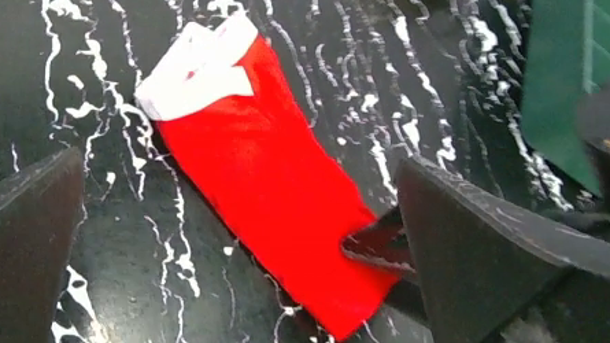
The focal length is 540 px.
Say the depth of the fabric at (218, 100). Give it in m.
About 0.371 meters.

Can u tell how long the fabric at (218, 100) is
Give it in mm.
About 234 millimeters.

